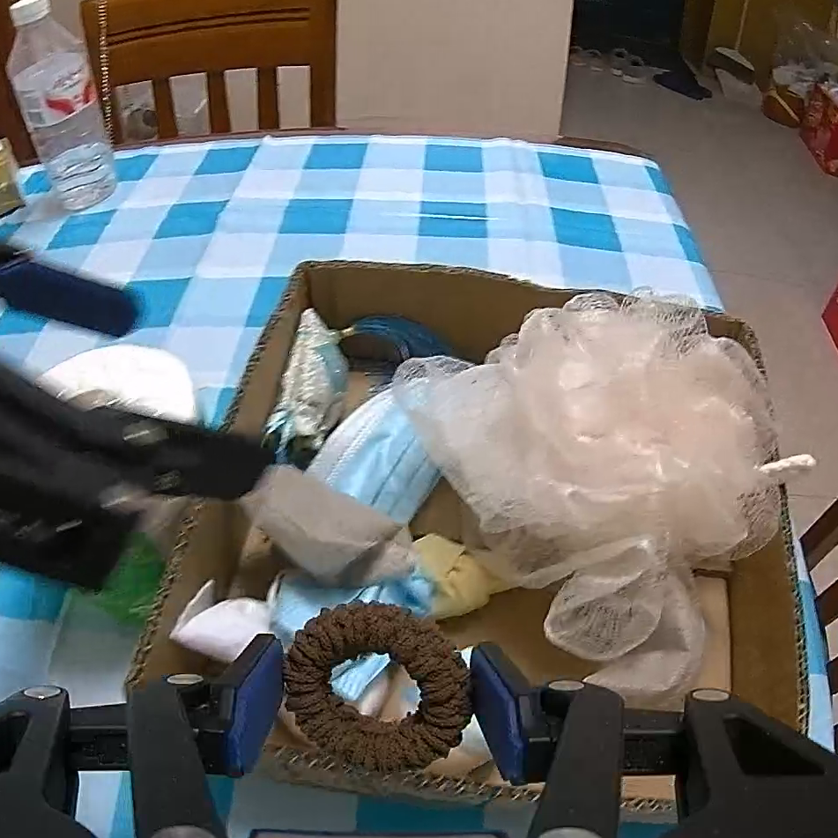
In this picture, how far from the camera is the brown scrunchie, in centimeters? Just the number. 14.3
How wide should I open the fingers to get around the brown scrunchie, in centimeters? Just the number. 4.3
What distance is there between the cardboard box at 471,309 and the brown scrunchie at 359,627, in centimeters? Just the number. 24.7
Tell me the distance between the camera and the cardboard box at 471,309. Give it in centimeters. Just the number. 34.5
